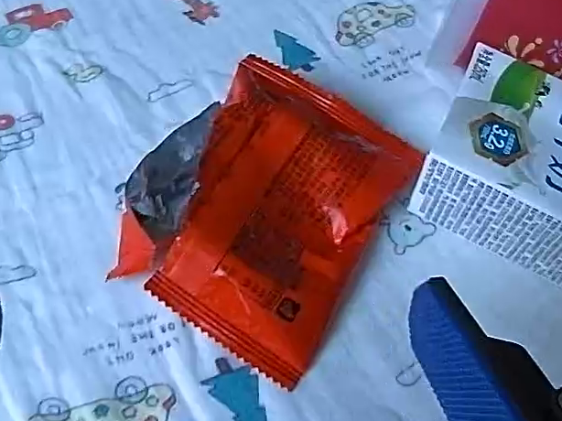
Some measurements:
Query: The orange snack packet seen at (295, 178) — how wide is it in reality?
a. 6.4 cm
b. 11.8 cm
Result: a
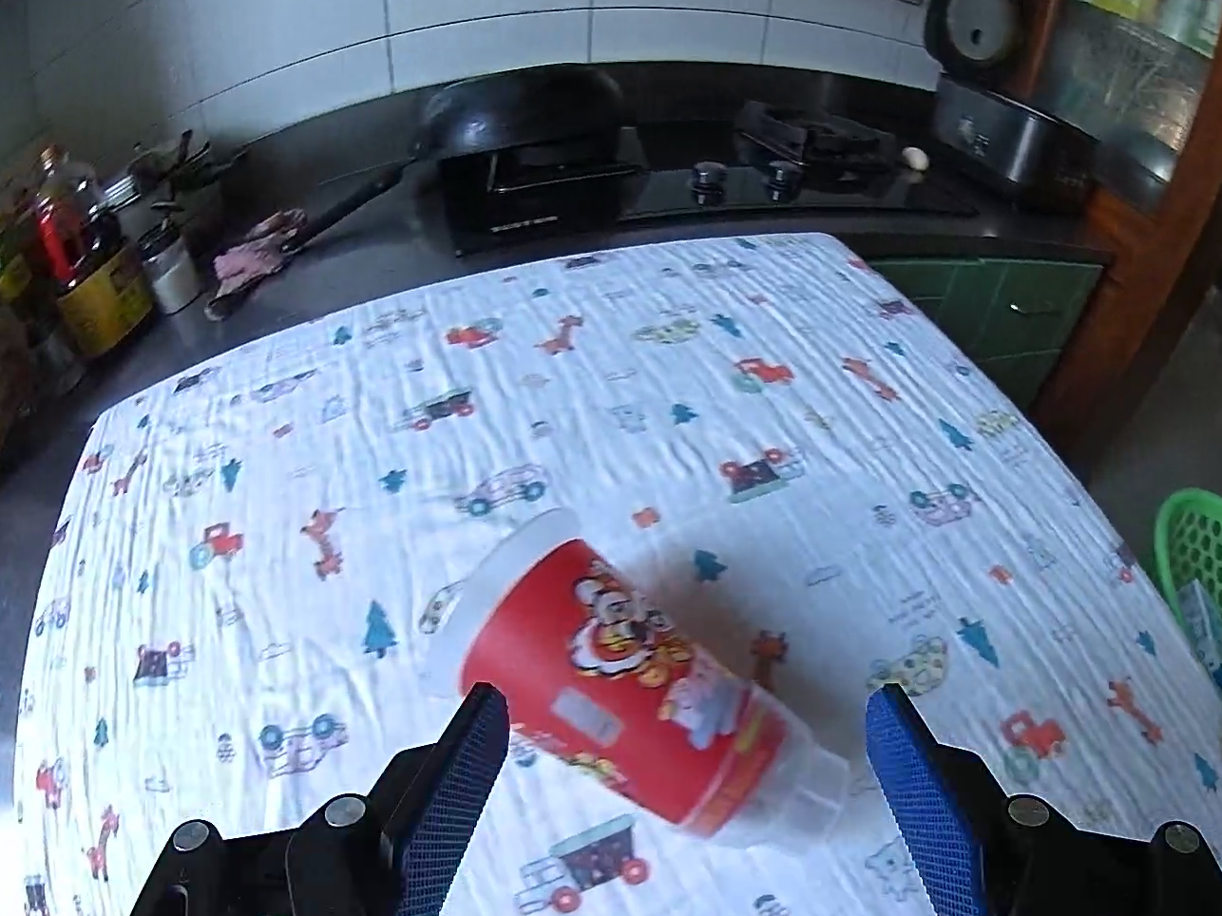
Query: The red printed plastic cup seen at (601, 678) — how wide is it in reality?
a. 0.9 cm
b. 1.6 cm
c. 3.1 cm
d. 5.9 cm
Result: d
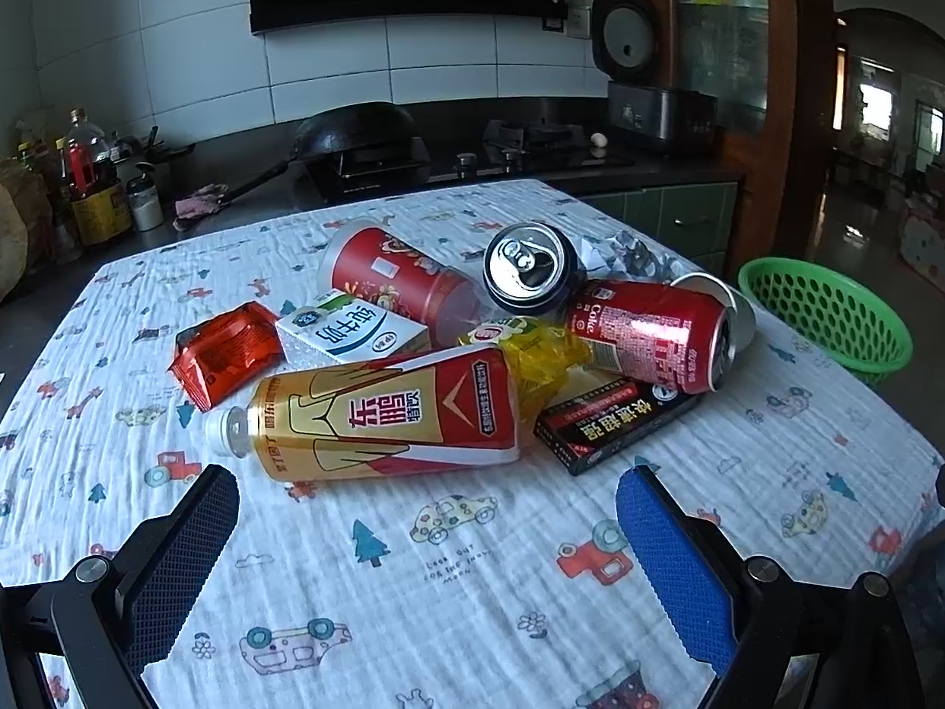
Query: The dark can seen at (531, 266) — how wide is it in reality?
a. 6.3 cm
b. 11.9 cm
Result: a
